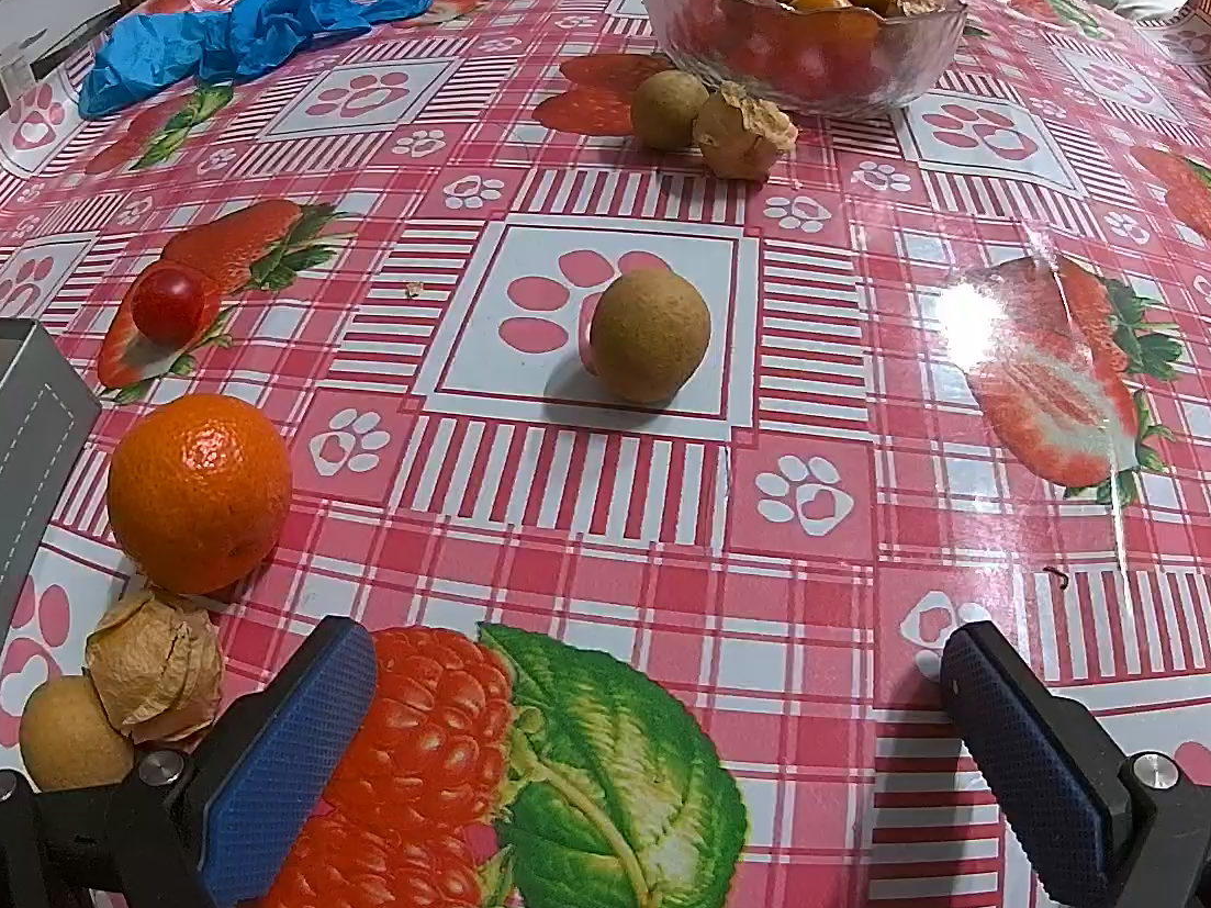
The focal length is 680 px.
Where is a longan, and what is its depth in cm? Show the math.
Position in the image: (649, 336)
Edge pixels: (600, 383), (695, 288)
Size in pixels = sqrt((695 - 600)^2 + (383 - 288)^2) = 134 px
Real size ≈ 2.7 cm
Depth = focal length * real size / size in pixels = 680 * 2.7 / 134 = 13.7 cm
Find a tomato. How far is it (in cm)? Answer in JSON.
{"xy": [169, 303], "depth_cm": 15.0}
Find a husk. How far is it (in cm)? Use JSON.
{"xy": [155, 669], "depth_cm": 8.7}
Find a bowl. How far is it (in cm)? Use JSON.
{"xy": [797, 59], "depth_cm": 20.2}
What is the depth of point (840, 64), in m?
0.201
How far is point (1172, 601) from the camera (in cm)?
11.4
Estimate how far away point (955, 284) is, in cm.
17.1
